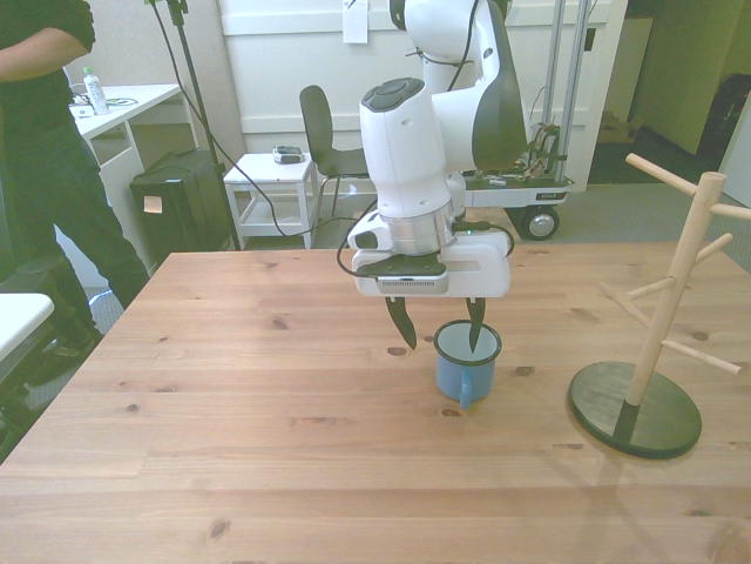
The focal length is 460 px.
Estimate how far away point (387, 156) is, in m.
0.48
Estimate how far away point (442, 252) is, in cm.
54.8
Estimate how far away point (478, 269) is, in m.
0.55
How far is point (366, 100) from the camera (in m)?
0.48
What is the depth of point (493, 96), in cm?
51.0
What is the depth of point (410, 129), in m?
0.46
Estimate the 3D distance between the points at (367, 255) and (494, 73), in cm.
26.4
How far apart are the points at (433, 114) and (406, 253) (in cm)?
15.3
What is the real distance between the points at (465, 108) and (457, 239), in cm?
14.7
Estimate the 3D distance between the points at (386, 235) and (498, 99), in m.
0.19
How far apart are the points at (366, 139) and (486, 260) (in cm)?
19.2
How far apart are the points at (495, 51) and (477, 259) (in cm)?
25.8
